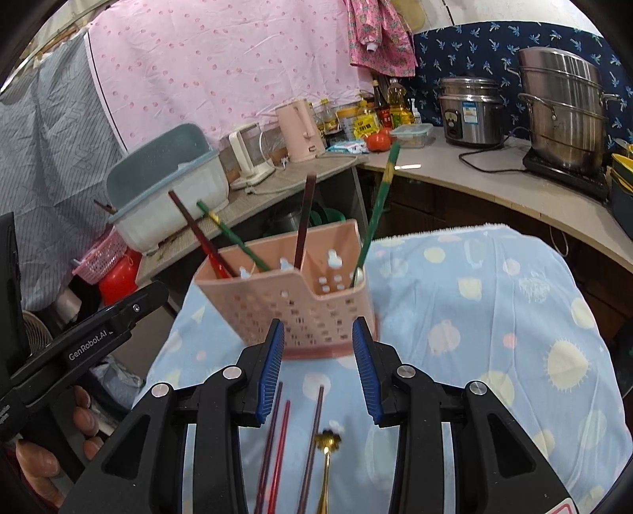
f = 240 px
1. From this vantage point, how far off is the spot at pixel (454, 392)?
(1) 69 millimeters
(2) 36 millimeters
1
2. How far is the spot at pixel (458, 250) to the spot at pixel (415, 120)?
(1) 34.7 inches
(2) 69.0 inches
1
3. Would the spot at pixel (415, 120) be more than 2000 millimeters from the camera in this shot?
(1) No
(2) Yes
1
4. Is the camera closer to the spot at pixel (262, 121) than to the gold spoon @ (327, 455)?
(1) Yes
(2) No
2
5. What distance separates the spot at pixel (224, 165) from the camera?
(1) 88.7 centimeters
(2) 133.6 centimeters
1
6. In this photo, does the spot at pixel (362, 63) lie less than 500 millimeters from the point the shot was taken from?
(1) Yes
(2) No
2
